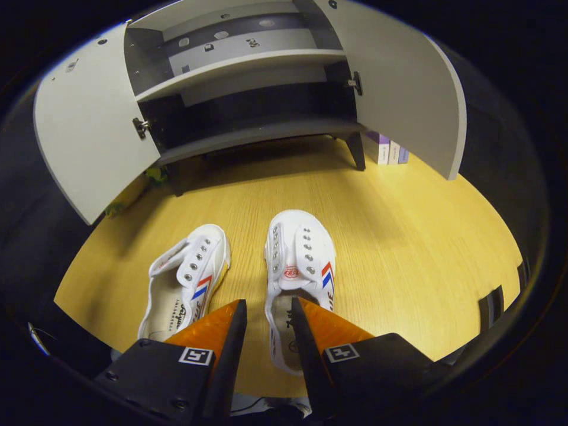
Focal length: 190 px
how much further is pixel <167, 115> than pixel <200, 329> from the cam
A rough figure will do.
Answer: 0.31 m
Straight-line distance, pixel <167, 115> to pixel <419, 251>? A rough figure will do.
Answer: 0.68 m
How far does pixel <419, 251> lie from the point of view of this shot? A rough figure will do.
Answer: 0.23 m
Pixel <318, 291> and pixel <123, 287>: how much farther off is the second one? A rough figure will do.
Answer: 0.08 m
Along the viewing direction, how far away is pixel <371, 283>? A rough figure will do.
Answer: 0.22 m
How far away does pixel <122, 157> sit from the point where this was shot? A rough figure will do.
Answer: 0.25 m
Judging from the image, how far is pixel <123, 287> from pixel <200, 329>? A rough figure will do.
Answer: 0.31 m
